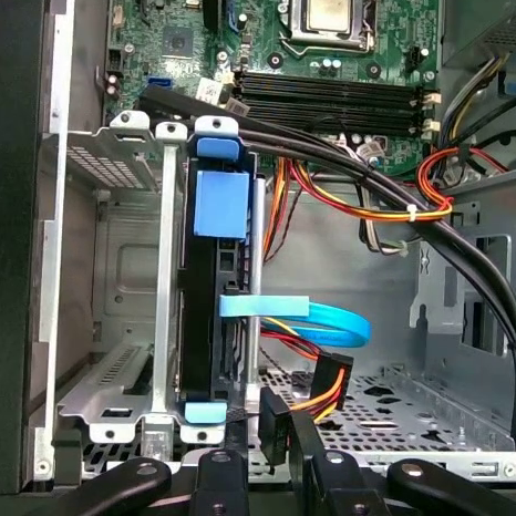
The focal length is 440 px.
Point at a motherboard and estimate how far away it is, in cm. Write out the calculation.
Location: (321, 59)
Opposite edges: (107, 69), (434, 80)
Size in the image = √((434 - 107)² + (80 - 69)²) = 327 px
Real size ≈ 24.1 cm
Distance = focal length · real size / size in the image = 440 · 24.1 / 327 = 32.4 cm
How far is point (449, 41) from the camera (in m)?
0.334
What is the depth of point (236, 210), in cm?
17.5
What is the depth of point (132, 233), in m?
0.323
